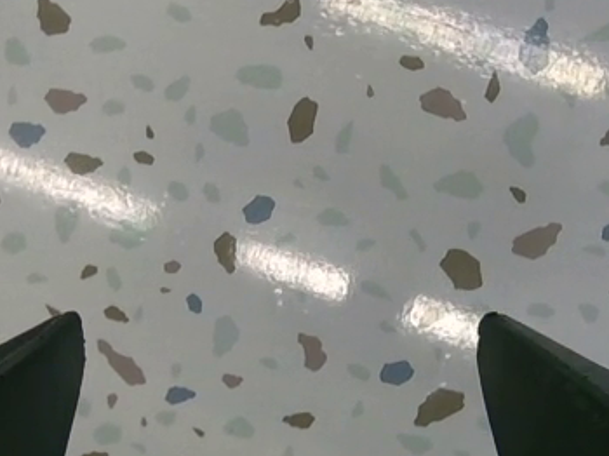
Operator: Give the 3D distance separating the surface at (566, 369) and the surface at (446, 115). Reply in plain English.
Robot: A straight line from the surface at (566, 369) to the surface at (446, 115) would be 20.6 centimetres long.
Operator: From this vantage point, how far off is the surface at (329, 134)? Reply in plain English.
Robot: The surface at (329, 134) has a depth from the camera of 30.9 centimetres.
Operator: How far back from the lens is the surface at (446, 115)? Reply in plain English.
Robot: Looking through the camera, the surface at (446, 115) is about 30.0 centimetres away.
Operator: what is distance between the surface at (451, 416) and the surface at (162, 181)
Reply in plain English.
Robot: The distance of the surface at (451, 416) from the surface at (162, 181) is about 17.6 centimetres.
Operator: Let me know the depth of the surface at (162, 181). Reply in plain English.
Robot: From where the picture was taken, the surface at (162, 181) is about 32.5 centimetres away.
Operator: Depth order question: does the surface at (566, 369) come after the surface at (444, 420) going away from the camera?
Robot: No
